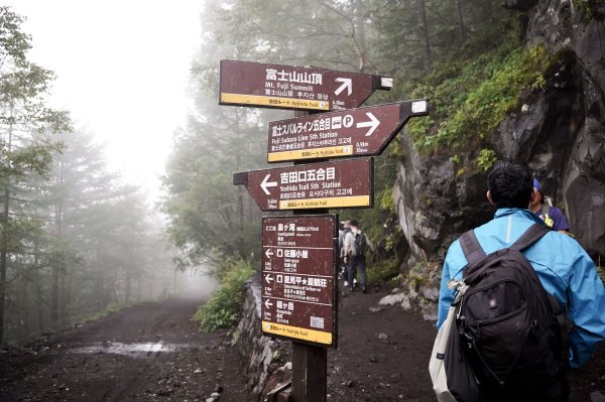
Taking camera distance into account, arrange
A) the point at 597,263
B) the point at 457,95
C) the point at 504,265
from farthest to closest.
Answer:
the point at 457,95 → the point at 597,263 → the point at 504,265

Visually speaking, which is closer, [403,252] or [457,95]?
[457,95]

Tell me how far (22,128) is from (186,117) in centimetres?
901

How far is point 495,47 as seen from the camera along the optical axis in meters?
10.2

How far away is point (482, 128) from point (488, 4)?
557 centimetres

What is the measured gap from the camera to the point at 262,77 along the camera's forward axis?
3816 mm

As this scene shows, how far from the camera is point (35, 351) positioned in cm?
1134

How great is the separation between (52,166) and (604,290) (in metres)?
27.5

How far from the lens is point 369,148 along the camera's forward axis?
330 cm

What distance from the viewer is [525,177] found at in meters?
2.29

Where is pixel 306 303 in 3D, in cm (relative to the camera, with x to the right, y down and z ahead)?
(3, 97, 339)

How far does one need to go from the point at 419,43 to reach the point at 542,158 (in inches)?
256

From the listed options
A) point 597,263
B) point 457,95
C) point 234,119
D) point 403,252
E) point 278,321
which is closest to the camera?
point 278,321

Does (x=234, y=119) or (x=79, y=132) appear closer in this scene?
(x=234, y=119)

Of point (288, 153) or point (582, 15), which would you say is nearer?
point (288, 153)

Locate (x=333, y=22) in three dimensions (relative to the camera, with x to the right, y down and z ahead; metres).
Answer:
(1.26, -7.31, 14.75)

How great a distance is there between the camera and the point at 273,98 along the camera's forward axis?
380cm

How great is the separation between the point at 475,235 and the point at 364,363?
4732 millimetres

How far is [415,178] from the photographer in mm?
9477

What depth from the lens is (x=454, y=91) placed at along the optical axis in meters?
9.64

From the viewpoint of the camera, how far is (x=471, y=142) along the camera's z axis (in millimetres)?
8344

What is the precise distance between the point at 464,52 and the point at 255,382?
1061 cm

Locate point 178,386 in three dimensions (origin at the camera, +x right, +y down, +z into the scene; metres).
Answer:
(-2.58, 3.88, 7.52)
